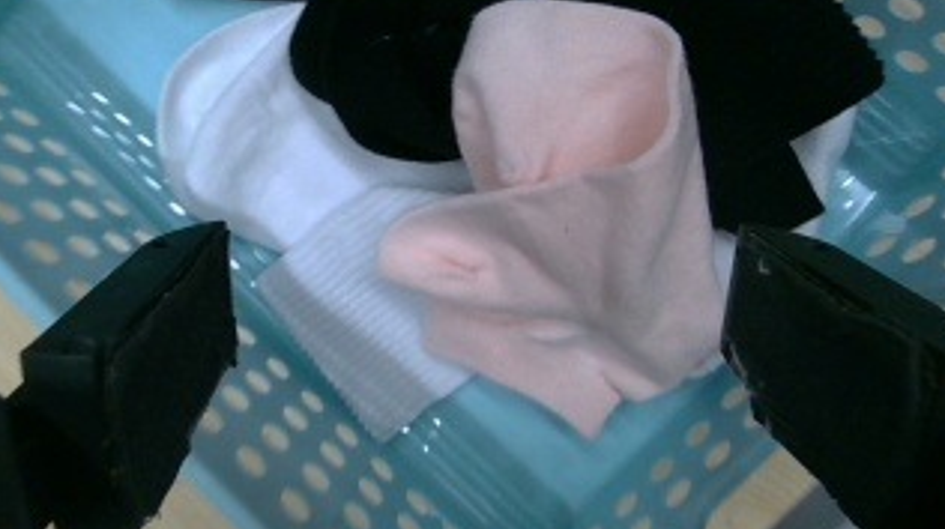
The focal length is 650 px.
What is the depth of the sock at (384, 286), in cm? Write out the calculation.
Actual size: about 6.9 cm
Edges: (331, 215), (458, 385)
Size in pixels = sqrt((458 - 331)^2 + (385 - 215)^2) = 212 px
Depth = focal length * actual size / size in pixels = 650 * 6.9 / 212 = 21.2 cm
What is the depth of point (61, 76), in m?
0.234
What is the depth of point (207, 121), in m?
0.212
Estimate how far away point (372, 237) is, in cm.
20.8
